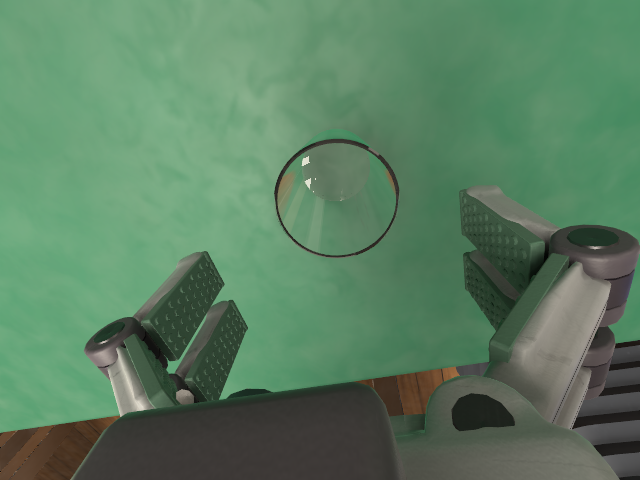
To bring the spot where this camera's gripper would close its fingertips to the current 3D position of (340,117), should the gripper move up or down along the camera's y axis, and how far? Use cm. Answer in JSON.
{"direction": "up", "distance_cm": 10.7}

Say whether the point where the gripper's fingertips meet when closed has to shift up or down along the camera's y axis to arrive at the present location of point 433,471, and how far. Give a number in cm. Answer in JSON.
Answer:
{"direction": "down", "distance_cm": 1.6}

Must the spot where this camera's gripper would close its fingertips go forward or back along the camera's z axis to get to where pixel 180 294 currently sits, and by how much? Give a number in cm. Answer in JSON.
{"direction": "back", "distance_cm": 2.5}

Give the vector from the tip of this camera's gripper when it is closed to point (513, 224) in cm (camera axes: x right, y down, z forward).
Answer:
(4.9, -1.8, -5.1)

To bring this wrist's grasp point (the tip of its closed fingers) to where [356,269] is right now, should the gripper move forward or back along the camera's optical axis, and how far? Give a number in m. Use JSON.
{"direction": "forward", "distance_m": 0.145}

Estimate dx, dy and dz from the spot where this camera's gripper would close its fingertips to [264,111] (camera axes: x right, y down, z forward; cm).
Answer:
(-5.1, -11.2, 8.3)

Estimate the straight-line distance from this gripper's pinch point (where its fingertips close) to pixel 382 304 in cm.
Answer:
18.1

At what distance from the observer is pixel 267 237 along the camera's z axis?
26.8cm

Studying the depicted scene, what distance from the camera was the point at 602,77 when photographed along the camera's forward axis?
19.8cm

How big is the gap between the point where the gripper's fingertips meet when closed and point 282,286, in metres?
0.169

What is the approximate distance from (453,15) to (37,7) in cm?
28.0

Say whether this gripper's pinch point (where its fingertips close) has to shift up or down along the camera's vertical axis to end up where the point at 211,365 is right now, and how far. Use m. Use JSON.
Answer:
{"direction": "down", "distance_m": 0.038}

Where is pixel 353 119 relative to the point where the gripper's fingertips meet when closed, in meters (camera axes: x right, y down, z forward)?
(0.017, -0.106, 0.083)

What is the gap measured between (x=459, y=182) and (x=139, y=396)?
0.808 ft

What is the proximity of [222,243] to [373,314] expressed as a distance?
172 millimetres

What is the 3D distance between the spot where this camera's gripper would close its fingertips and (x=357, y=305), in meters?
0.177

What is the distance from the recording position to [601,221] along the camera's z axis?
0.807ft

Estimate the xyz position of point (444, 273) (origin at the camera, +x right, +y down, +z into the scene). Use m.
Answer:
(0.121, 0.033, 0.277)

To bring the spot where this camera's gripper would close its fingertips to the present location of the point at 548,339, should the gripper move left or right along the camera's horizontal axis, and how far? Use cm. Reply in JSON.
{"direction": "right", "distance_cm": 3.5}

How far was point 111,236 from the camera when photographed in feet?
0.904
